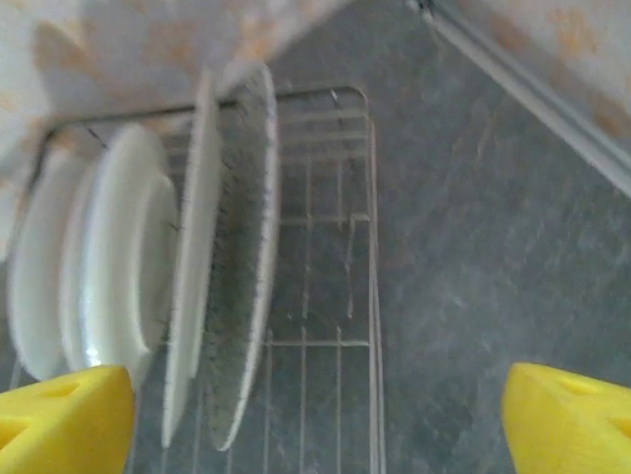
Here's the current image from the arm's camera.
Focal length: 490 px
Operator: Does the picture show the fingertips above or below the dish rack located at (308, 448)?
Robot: above
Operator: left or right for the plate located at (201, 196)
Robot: left
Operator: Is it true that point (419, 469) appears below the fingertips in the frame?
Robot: yes
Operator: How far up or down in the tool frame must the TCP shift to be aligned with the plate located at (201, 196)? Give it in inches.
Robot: 1.2 inches down
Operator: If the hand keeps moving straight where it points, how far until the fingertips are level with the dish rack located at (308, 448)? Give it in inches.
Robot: about 8.0 inches
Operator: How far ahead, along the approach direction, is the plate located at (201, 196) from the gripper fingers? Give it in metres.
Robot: about 0.153 metres
